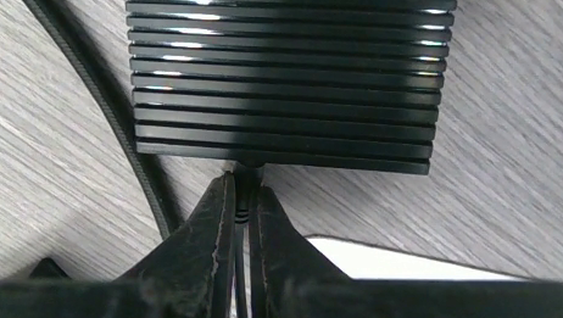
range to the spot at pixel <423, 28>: 0.106 metres
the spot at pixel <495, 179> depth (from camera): 0.146 metres
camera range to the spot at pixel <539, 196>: 0.147 metres
